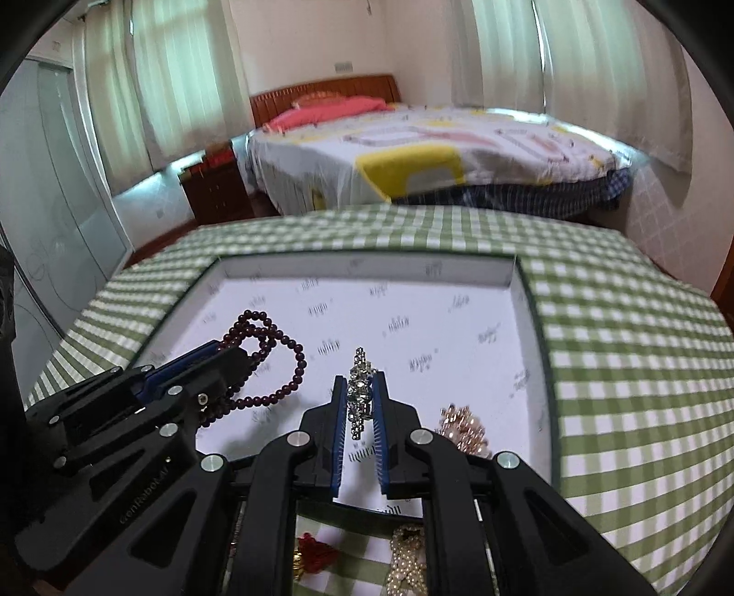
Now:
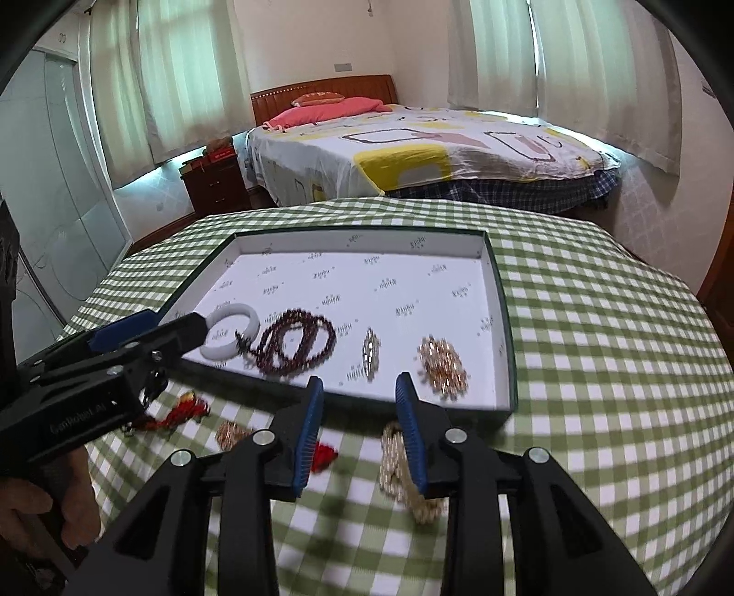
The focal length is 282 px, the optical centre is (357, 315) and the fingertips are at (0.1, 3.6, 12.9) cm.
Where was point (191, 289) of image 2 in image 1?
[174, 322]
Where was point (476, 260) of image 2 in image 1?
[505, 289]
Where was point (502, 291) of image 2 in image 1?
[541, 334]
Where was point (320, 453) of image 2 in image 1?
[318, 550]
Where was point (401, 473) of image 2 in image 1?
[412, 578]
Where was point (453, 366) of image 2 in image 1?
[477, 449]
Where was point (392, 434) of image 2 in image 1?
[404, 538]
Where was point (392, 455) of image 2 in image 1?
[403, 562]
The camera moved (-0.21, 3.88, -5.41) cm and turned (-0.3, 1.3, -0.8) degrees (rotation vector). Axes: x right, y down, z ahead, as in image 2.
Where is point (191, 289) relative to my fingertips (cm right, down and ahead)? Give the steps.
Match in image 1: (174, 322)
Lens distortion: too large to triangulate
Estimated depth ≈ 29.6 cm
Right of the camera ≈ -19.9 cm
Down from the camera ≈ -3.1 cm
From the fingertips = (right, down, depth) - fingertips = (-19.9, -3.1, 29.6) - (0.1, 3.6, 12.9) = (-20.0, -6.7, 16.7) cm
Between the fingers? no
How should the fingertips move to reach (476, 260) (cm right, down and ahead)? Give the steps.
Match in image 1: (505, 289)
Lens distortion: too large to triangulate
Estimated depth ≈ 29.4 cm
Right of the camera ≈ 13.5 cm
Down from the camera ≈ -6.2 cm
From the fingertips = (right, down, depth) - fingertips = (13.5, -6.2, 29.4) - (0.1, 3.6, 12.9) = (13.4, -9.8, 16.5) cm
Between the fingers? no
